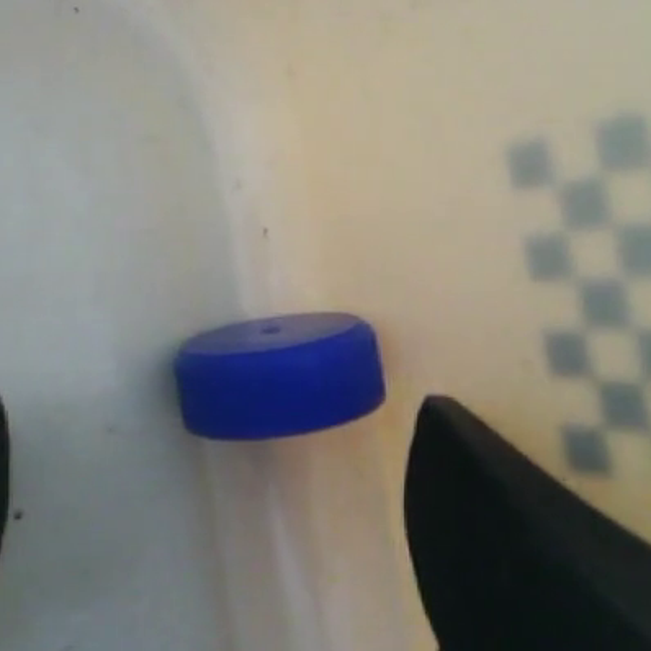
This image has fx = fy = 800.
Question: What width must the gripper clear to close on the blue-capped tube?
Answer: 3.1 centimetres

Question: i need the depth for the blue-capped tube
Answer: 11.5 centimetres

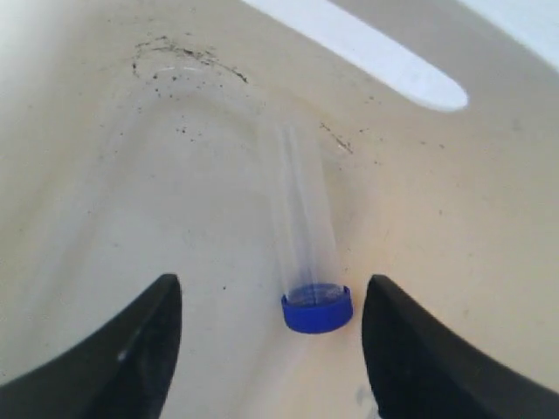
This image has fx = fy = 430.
Question: What width must the gripper clear to close on the dark blue cap?
Answer: 3.3 centimetres

Question: i need the depth for the dark blue cap
Answer: 20.2 centimetres

